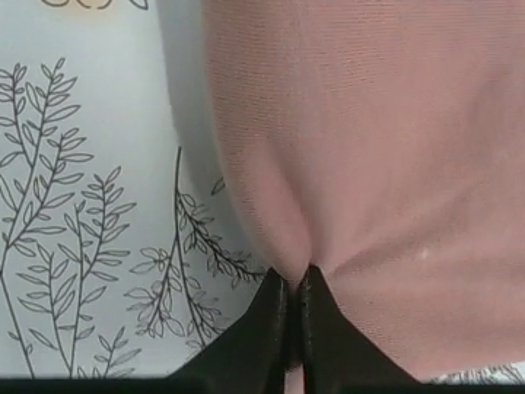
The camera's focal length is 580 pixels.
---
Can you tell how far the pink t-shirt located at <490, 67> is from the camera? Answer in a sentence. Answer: It's roughly 14 cm from the lens.
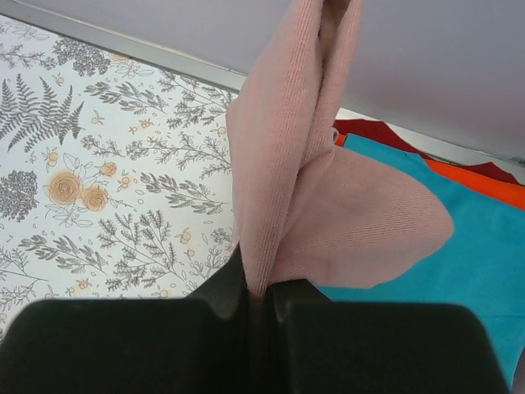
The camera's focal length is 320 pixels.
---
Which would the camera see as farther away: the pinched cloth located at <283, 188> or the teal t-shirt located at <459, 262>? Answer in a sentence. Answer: The more distant is the teal t-shirt.
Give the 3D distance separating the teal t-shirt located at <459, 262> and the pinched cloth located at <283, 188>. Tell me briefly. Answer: Close to 28 cm.
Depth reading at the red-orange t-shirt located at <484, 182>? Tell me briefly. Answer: Roughly 32 cm from the viewpoint.
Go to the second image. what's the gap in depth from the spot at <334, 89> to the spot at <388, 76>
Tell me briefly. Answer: Looks like 22 cm.
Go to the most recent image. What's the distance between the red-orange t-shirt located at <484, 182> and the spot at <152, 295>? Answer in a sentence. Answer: My estimate is 38 cm.
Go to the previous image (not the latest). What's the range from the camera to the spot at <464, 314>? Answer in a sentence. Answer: Its depth is about 16 cm.
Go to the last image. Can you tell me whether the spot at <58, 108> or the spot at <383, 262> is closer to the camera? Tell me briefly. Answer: The spot at <383, 262>, I think.
